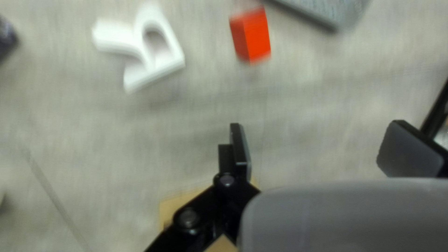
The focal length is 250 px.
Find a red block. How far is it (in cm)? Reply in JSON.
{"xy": [250, 35], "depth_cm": 25.8}
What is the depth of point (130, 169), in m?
0.37
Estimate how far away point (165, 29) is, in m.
0.23
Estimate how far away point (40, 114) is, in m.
0.29
